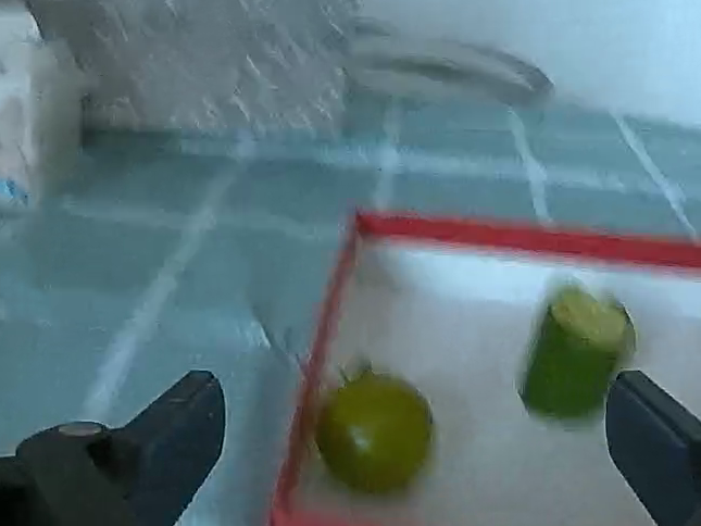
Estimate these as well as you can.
Sweeping the cucumber stub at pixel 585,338 farther from the green round fruit at pixel 373,426: fingers go on which side of the cucumber stub, left or right, in the camera view?
Left
When the wrist drifts right in the image from above the green round fruit at pixel 373,426, is it going toward or away from the cucumber stub?
Toward
